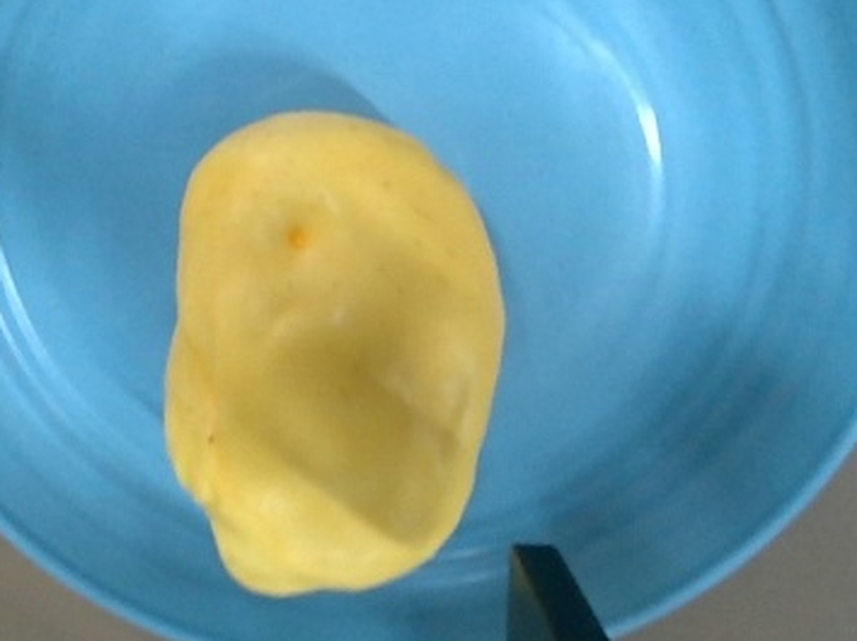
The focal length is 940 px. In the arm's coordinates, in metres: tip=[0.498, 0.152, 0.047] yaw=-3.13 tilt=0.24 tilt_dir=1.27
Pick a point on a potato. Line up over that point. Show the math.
Potato: pixel (335, 354)
Going straight down, the gripper lands at: (242, 561)
Offset right in the image ≈ 0.015 m
Offset up in the image ≈ 0.042 m
Image right, in the arm's axes = (cos(yaw), sin(yaw)) = (cos(-3.13), sin(-3.13)) = (-1.000, -0.012)
Image up, in the arm's axes = (-sin(yaw), cos(yaw)) = (0.012, -1.000)
Move = offset right * image right + offset up * image up = 0.015 * (-1.000, -0.012) + 0.042 * (0.012, -1.000) = (-0.014, -0.042) m
Goal = tip + move = (0.498, 0.152) + (-0.014, -0.042) = (0.484, 0.110) m
Length of the move = sqrt((-0.014)^2 + (-0.042)^2) = 0.044 m
Lined up already (within 0.02 m)? 0.044 >= 0.02, so no
